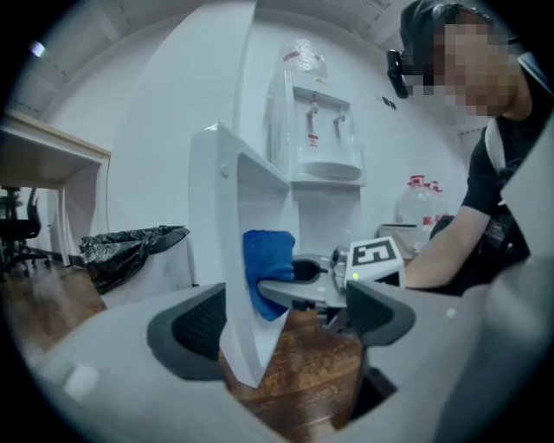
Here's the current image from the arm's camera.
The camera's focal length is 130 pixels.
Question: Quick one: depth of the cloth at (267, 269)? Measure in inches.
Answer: 6.5 in

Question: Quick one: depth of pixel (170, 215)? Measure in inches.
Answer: 12.8 in

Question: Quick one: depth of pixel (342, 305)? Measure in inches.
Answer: 4.5 in

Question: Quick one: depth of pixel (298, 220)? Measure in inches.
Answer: 15.6 in

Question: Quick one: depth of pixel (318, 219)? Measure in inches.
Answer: 20.0 in

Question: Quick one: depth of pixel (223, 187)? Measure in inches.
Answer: 4.0 in

